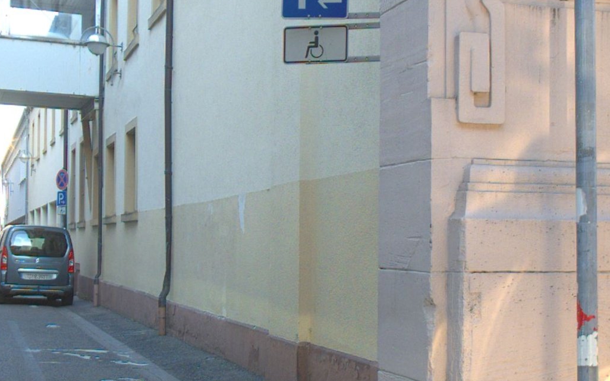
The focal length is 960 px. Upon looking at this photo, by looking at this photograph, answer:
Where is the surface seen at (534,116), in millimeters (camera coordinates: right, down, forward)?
(749, -230, 3194)

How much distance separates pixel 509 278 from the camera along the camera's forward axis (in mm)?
3050

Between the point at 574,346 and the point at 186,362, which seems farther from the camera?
the point at 186,362

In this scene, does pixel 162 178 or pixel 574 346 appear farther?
pixel 162 178

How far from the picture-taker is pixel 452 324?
10.1 feet

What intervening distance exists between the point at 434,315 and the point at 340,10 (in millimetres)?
3213

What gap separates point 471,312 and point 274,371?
5.73 m

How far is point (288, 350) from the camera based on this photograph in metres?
8.28

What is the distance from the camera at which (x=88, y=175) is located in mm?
23393

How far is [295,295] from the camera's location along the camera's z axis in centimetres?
818

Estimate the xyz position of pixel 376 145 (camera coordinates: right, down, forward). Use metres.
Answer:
(0.50, -0.30, 6.81)

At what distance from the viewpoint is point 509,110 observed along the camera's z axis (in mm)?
3139

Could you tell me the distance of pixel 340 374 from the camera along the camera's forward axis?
287 inches

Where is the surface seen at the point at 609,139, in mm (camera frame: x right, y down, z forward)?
(910, -144, 2935)

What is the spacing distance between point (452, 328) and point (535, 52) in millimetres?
899

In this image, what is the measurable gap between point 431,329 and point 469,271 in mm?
241

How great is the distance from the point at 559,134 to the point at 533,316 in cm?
60

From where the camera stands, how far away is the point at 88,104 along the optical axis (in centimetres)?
2229

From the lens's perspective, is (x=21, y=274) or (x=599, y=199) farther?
(x=21, y=274)

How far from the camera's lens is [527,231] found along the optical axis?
3.05 metres

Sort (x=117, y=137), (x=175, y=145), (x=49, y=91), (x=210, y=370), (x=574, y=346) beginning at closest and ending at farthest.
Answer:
(x=574, y=346) < (x=210, y=370) < (x=175, y=145) < (x=117, y=137) < (x=49, y=91)

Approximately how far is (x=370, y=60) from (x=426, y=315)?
303cm

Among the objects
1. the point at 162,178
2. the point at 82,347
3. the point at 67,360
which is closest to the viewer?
the point at 67,360
